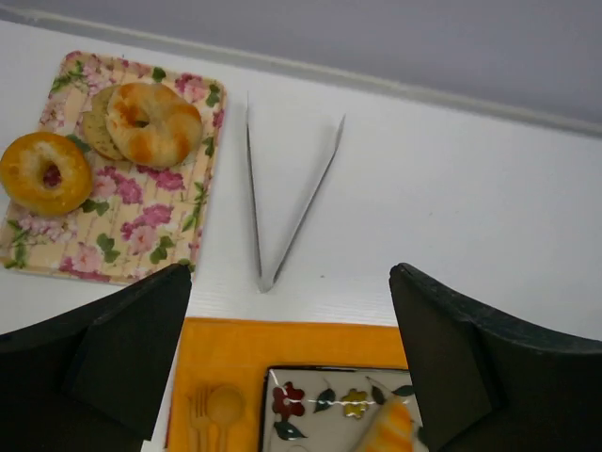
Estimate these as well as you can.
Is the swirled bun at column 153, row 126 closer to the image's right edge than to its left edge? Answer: No
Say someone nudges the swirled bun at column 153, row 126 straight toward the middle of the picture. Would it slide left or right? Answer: Right
